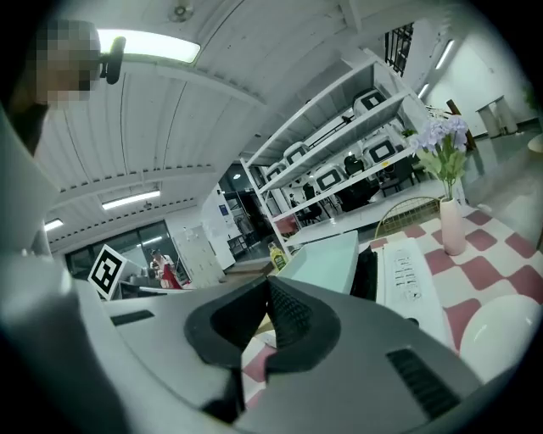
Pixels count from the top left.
Input: How far is the spot at (x=288, y=214) from the pan near (x=327, y=258)? A rough figure will do.
Output: 120 cm.
Input: Find the depth of the pan near (x=327, y=258). A rough figure will do.
Output: 29 cm.
Input: Where along the depth axis is the spot at (x=340, y=112), counting from the camera? A rough figure will do.
Output: 123 cm.
Input: Can you tell me which is farther away, the spot at (x=288, y=214) or the spot at (x=258, y=180)?
Output: The spot at (x=258, y=180).
Input: 600 cm — is the spot at (x=189, y=262) closer than that to the camera? True or false?
Output: True.
